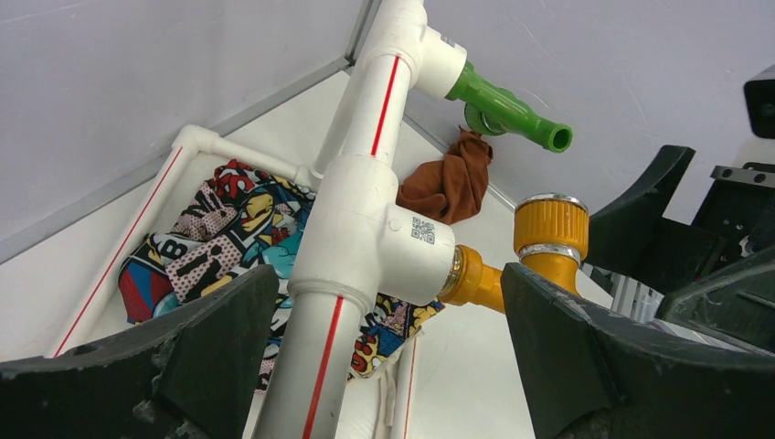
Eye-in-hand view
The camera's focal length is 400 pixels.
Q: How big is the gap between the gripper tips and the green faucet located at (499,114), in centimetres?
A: 16.6 cm.
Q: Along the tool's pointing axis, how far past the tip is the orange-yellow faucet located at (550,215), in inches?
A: 2.0 in.
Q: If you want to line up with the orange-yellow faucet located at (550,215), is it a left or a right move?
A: Right.
